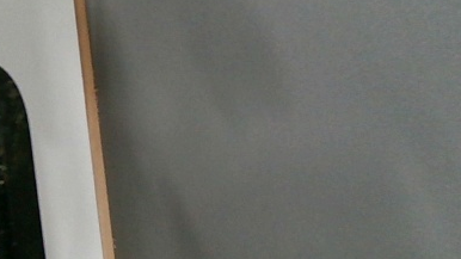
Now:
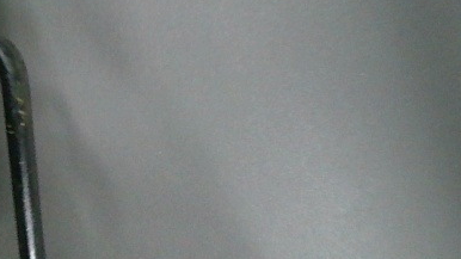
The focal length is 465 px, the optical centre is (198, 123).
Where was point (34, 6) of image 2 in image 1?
[445, 33]
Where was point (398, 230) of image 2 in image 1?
out of view
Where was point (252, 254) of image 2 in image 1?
out of view
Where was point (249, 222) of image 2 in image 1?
out of view
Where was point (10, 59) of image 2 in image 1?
moved
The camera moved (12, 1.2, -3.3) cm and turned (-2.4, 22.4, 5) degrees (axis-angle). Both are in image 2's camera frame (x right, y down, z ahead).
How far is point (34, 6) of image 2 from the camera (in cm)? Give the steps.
Match in image 1: (445, 33)
Lens distortion: small
Without the rotation = (445, 33) rotated by (2.4, -22.4, -5) degrees = (236, 12)
Shift in x = 236 - 34 = 202 px
Pixels from centre = 236 - 198 = 38 px
Depth = (focal length * move right - pixels from centre * move ahead) / shift = (465 * 12 - 38 * (-3.3)) / 202 = (5580 - (-125.4)) / 202 = 5705.4 / 202 = 28.2 cm
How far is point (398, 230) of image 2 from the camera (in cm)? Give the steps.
Match in image 1: out of view, so can't triangulate
Depth: about 32.7 cm
